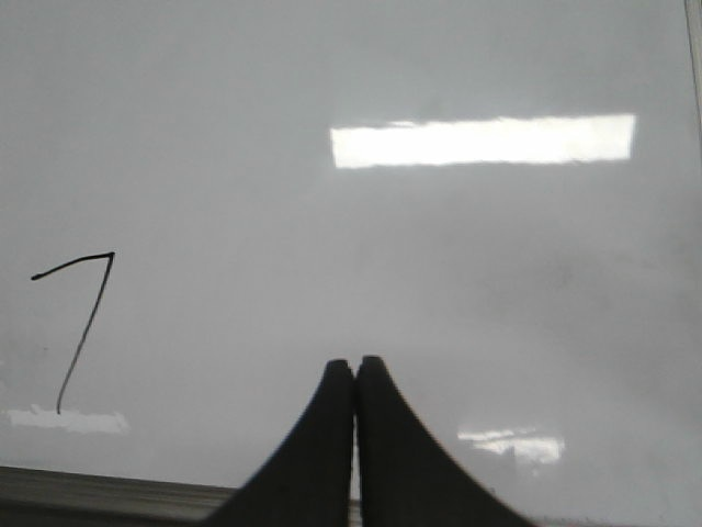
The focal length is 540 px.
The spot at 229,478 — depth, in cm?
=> 30.0 centimeters
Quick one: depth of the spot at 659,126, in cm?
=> 31.5 centimeters
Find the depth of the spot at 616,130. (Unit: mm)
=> 318 millimeters
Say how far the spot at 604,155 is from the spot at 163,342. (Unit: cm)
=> 28.5 centimeters
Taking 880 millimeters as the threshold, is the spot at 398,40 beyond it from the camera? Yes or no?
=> no
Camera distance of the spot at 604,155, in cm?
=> 31.5 centimeters
